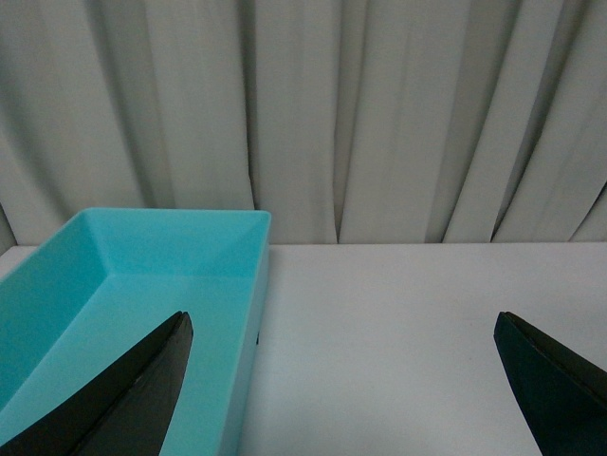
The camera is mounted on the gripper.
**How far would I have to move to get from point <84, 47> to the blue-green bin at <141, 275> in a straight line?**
roughly 28.0 centimetres

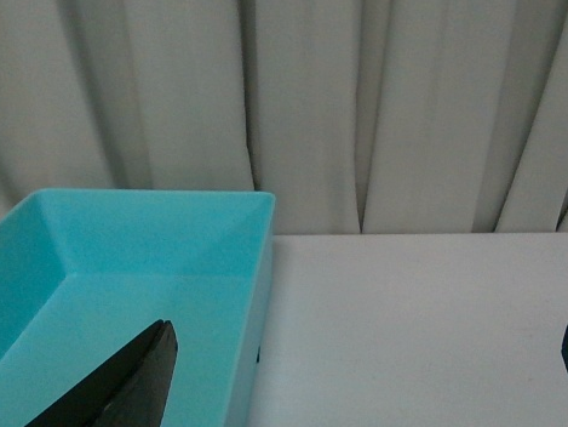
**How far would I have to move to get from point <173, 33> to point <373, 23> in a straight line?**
roughly 18.5 centimetres

